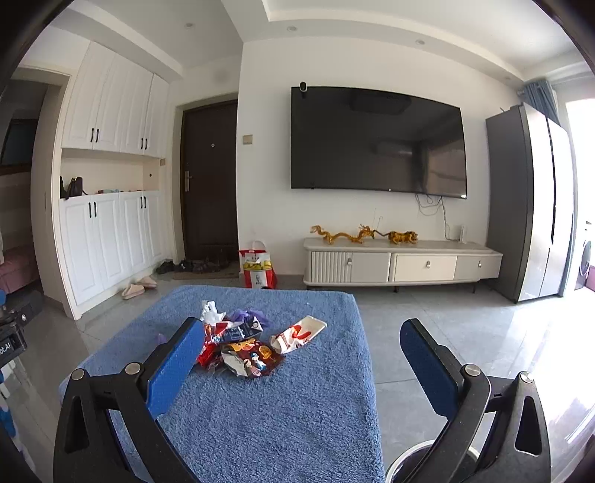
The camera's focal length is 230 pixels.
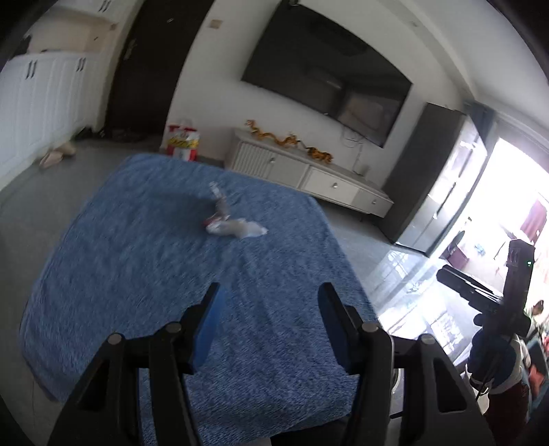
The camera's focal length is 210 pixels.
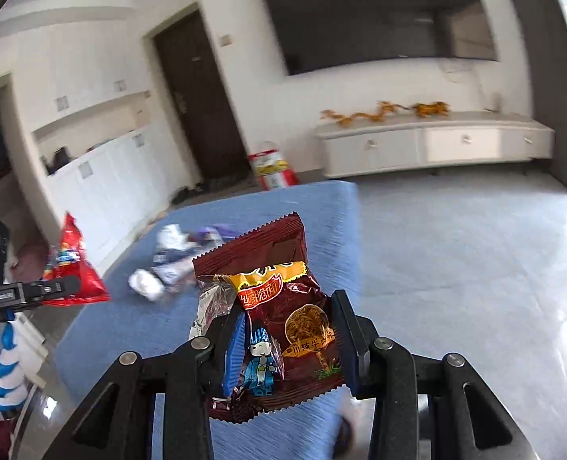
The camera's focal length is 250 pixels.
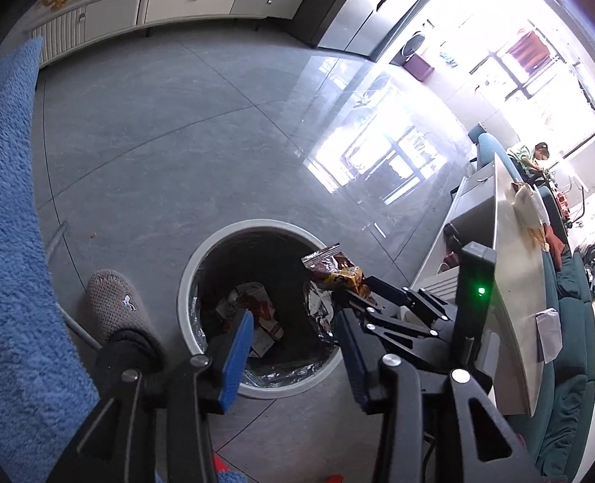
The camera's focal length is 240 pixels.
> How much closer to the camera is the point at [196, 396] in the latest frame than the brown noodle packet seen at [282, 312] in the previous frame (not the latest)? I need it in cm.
3.9
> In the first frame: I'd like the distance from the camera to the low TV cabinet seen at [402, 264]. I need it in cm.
156.7
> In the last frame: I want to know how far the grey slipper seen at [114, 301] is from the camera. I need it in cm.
35.8
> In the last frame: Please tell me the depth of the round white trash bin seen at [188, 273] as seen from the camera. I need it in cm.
27.4
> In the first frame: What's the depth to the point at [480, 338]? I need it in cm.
99.2
